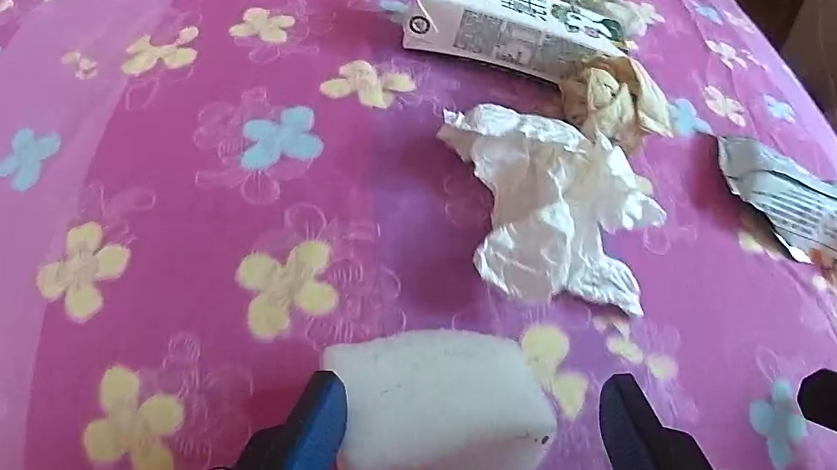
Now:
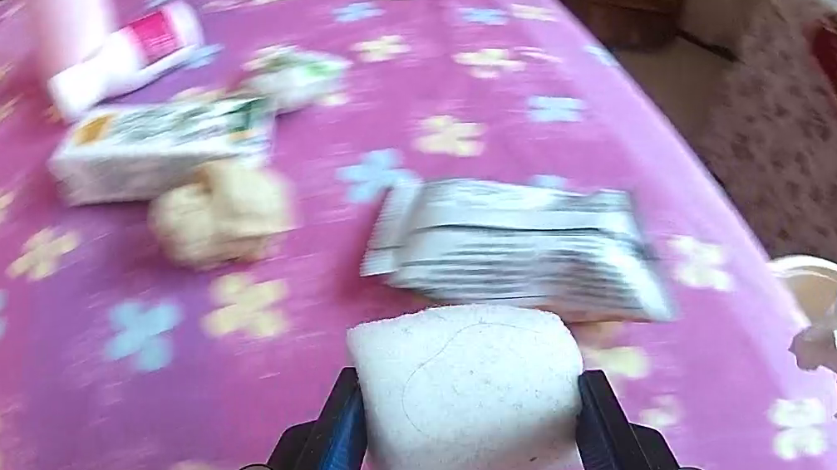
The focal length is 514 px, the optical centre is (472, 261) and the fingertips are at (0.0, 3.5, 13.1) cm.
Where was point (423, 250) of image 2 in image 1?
[764, 185]
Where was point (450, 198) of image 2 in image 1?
[764, 152]
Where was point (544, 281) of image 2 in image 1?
[826, 232]
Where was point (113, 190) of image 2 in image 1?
[473, 48]
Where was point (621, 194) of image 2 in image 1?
out of view
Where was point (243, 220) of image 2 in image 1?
[646, 116]
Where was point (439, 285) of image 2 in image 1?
[775, 213]
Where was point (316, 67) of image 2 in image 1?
[637, 11]
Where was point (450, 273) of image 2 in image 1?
[782, 207]
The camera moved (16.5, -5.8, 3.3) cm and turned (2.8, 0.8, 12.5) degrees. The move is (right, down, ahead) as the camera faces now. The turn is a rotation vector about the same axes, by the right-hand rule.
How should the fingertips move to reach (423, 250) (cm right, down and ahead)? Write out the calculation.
In image 1: (764, 185)
Lens distortion: too large to triangulate
Estimated depth ~ 21.8 cm
Right of the camera = (x - centre x) * depth / focal length = (423 - 472) * 21.8 / 514 = -2.1 cm
Down from the camera = (y - centre y) * depth / focal length = (250 - 261) * 21.8 / 514 = -0.5 cm
Offset = (right, down, depth) - fingertips = (-2.1, -0.5, 21.8) - (0.0, 3.5, 13.1) = (-2.1, -4.0, 8.7) cm
Between the fingers? no
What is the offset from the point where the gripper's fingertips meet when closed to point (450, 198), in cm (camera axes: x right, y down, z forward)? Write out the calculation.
In image 1: (764, 152)
Lens distortion: too large to triangulate
Estimated depth ~ 24.1 cm
Right of the camera = (x - centre x) * depth / focal length = (450 - 472) * 24.1 / 514 = -1.0 cm
Down from the camera = (y - centre y) * depth / focal length = (198 - 261) * 24.1 / 514 = -3.0 cm
Offset = (right, down, depth) - fingertips = (-1.0, -3.0, 24.1) - (0.0, 3.5, 13.1) = (-1.0, -6.5, 11.0) cm
Between the fingers? no
